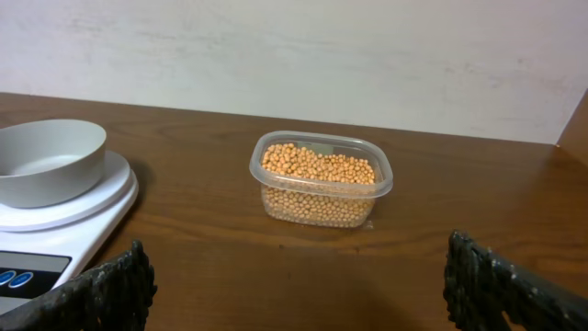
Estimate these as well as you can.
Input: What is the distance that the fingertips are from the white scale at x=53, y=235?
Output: 28.9 cm.
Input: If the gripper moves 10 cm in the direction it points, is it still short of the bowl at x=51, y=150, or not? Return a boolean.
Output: True
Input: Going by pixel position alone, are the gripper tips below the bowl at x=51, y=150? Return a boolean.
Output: True.
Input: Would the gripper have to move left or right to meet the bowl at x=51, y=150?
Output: Left.
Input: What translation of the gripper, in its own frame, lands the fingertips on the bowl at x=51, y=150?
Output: Left: 28.0 cm, down: 5.7 cm and forward: 24.4 cm.
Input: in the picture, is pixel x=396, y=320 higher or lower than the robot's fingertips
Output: Lower.
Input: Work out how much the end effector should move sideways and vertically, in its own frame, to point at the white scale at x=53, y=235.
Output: Left: 22.4 cm and down: 10.5 cm.
